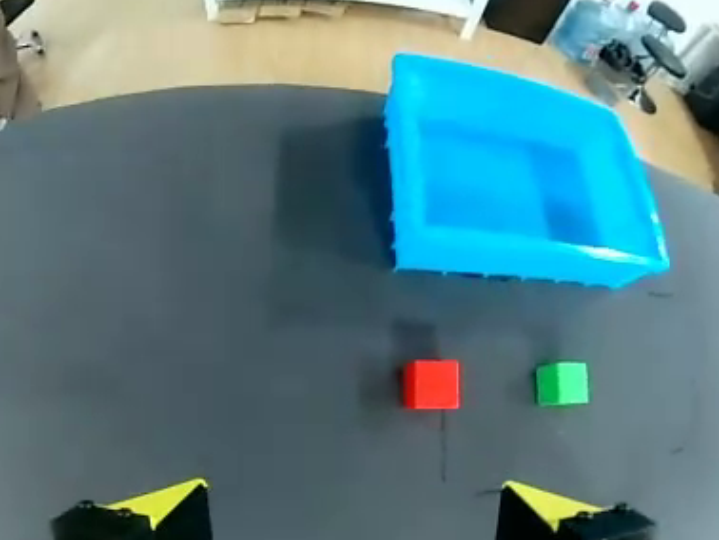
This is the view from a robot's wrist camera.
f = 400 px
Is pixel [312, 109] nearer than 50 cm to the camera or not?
Yep.

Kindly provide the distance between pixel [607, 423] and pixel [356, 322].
23.0 cm.

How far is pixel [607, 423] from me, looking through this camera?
27.3 cm.

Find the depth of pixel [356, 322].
27.3 cm.

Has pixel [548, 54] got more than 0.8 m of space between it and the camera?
Yep.

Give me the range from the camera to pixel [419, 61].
28.3 cm.

